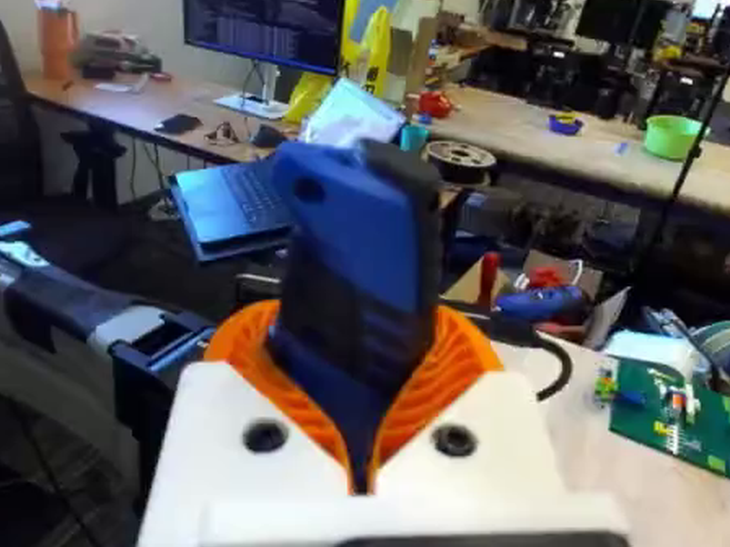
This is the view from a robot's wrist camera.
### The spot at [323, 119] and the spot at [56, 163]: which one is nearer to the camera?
The spot at [323, 119] is closer.

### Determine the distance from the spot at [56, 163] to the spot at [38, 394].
6.7 ft

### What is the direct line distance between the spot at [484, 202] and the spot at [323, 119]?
That's roughly 5.4 ft.

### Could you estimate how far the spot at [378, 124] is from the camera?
Somewhere near 3.6 ft.

